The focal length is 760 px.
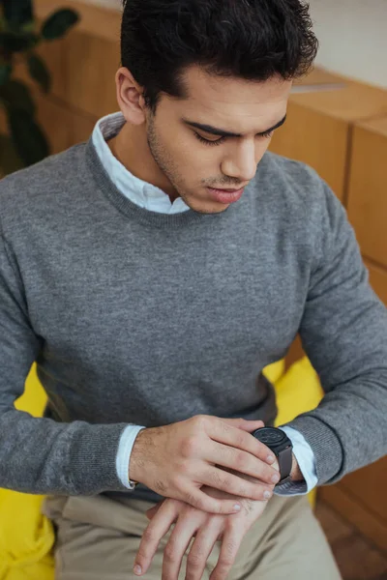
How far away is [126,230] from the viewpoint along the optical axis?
133cm

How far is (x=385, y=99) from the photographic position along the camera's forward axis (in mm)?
2164

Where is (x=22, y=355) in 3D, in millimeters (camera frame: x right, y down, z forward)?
(-301, 115, 1341)

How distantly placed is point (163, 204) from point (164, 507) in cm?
51

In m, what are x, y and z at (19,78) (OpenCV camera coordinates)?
(-0.82, -1.00, 3.60)

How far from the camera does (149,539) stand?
1.13 m

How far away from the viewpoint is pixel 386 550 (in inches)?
89.3

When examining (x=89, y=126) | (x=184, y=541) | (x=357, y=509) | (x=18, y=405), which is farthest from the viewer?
(x=89, y=126)

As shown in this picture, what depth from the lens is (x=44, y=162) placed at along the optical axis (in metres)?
1.40

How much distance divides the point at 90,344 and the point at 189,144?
0.39 meters

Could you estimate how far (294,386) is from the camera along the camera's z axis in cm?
189

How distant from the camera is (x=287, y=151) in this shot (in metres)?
2.15

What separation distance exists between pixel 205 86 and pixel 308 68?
0.60ft

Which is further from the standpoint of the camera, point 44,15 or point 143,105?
point 44,15

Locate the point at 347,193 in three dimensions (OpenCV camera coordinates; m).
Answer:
(0.41, -0.26, 2.03)

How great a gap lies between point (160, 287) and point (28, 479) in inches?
15.2

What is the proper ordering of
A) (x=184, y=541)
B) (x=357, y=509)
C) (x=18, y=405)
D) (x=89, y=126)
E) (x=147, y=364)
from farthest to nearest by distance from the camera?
(x=89, y=126)
(x=357, y=509)
(x=18, y=405)
(x=147, y=364)
(x=184, y=541)

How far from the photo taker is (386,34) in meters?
2.20

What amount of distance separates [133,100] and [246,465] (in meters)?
0.62

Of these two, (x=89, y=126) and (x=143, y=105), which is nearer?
(x=143, y=105)

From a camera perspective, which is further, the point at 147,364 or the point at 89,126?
the point at 89,126

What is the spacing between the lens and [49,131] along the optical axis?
3.51m

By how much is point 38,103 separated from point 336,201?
7.90 feet
